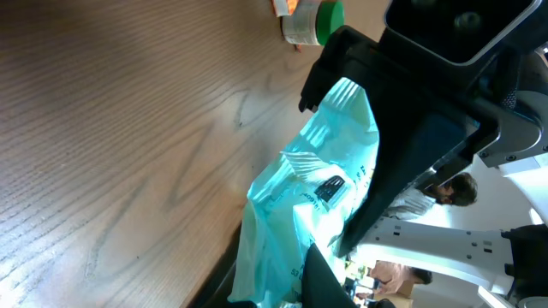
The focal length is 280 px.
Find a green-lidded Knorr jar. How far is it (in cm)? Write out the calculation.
Pixel: (317, 18)
Edges: (282, 21), (343, 23)
Size in the image = √((343 - 282)² + (23 - 21)²) = 61 px
Physical size ≈ 10.0 cm
Depth = focal length · physical size / size in the image = 280 · 10.0 / 61 = 45.9 cm
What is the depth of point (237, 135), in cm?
39.3
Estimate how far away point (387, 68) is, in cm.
13.5
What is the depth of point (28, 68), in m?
0.162
